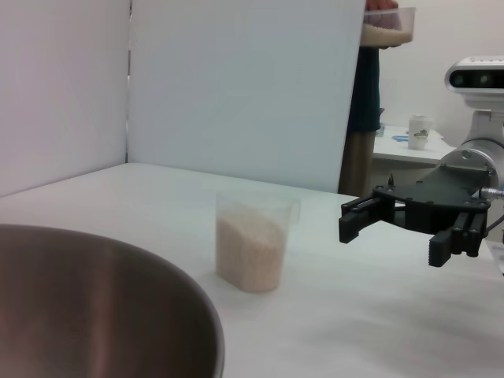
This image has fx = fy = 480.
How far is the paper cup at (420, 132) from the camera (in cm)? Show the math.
Physical span ≈ 7.2 cm
Opposite edges: (408, 131), (428, 133)
Apparent span = √((428 − 408)² + (133 − 131)²) = 20 px
Distance from the camera = focal length × physical span / apparent span = 480 × 7.2 / 20 = 172.8 cm
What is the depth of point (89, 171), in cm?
80.2
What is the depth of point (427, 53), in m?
2.288
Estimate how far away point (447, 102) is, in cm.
230.3
